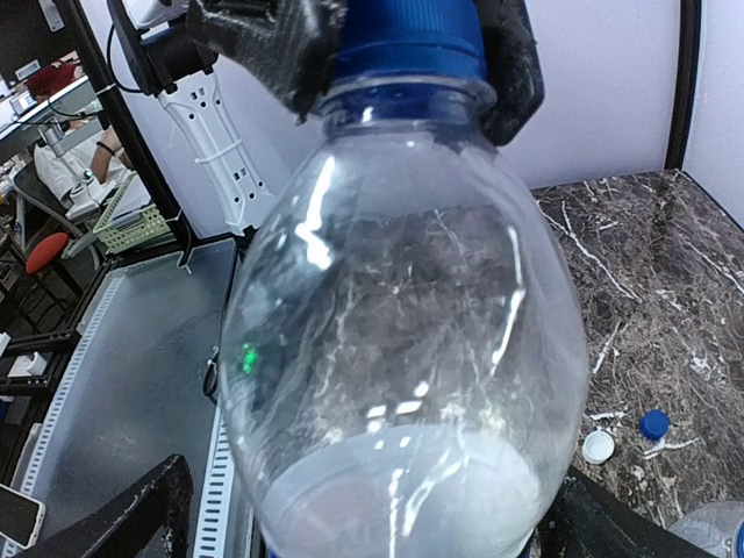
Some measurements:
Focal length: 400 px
Operator: Sorting the image centre and the white cap @ (598, 448) by x descending, which comes first, the object or the centre?
a) the object
b) the centre
Robot: a) the object
Operator: Would the white cap @ (598, 448) mostly fit inside a crop of the image's right half?
a) no
b) yes
Robot: b) yes
